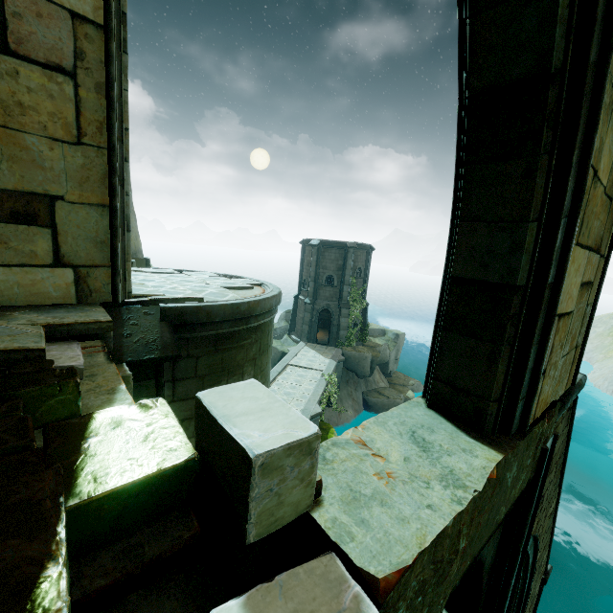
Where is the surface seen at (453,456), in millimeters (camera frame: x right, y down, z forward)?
(998, 1017, 2080)

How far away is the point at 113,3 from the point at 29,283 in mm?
3339

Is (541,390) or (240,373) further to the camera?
(240,373)

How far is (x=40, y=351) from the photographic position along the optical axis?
256 cm

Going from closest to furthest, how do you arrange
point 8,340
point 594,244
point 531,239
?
point 531,239, point 8,340, point 594,244

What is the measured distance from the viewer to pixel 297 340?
99.9ft

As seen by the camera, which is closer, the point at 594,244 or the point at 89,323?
the point at 594,244

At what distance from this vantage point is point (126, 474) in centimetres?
139

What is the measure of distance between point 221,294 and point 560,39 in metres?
5.61

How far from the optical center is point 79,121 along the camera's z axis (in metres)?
3.53

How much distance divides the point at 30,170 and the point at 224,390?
144 inches

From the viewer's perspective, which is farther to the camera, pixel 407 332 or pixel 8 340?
pixel 407 332

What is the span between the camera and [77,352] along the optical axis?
300 cm

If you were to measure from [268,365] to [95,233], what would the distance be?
15.2ft

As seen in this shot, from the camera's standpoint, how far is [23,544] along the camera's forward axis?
3.39 ft

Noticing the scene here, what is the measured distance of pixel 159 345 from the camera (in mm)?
4363

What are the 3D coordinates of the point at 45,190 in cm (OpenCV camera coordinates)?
(-295, -131, 346)

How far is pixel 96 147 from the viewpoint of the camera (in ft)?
12.0

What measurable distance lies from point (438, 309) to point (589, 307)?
2.09 meters

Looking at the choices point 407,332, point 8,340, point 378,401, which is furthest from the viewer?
point 407,332

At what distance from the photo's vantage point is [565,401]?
3.32 m

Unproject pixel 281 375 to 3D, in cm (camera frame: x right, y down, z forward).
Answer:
(-180, 493, 2177)

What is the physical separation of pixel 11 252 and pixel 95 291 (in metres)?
0.88
